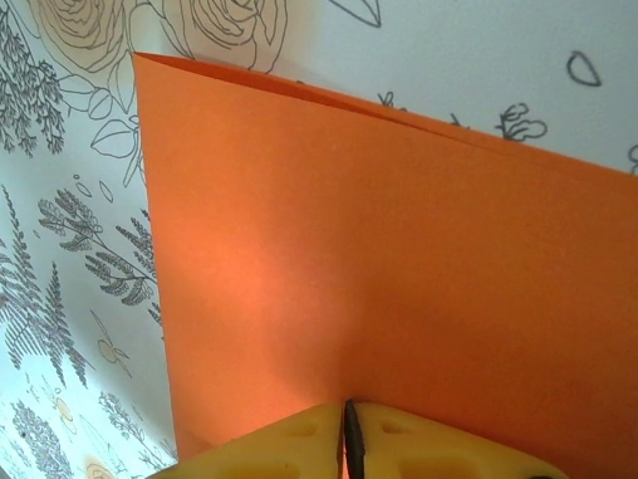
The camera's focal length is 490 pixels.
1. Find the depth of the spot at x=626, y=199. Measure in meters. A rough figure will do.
Close to 0.05 meters.
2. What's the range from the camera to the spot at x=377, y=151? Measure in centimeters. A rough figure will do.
I'd estimate 7 centimeters.
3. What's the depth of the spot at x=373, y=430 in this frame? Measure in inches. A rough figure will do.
Estimated at 3 inches.
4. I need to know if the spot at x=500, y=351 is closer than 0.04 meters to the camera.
no
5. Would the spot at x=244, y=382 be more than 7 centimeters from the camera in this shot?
yes
